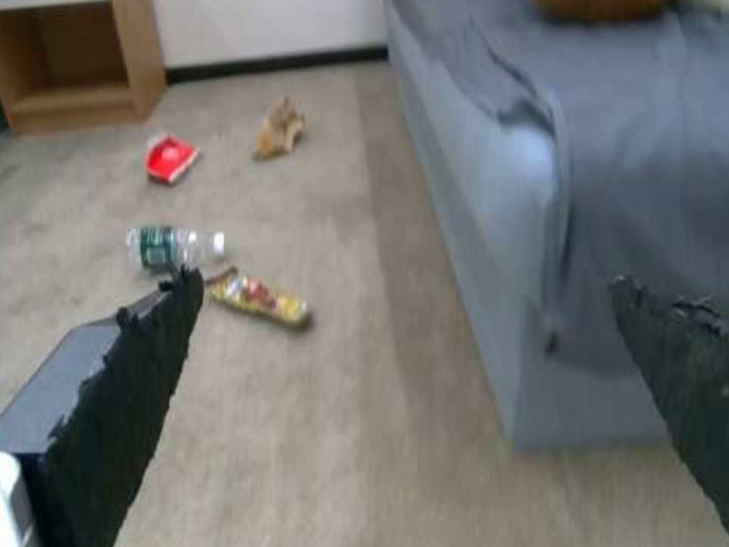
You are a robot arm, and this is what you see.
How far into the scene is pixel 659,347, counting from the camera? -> roughly 10.5 centimeters
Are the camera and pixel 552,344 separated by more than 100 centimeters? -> no
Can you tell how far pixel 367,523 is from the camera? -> roughly 52.9 centimeters
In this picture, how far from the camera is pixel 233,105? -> roughly 158.7 centimeters
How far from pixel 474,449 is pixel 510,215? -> roughly 24.1 centimeters
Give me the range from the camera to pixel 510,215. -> roughly 45.1 centimeters
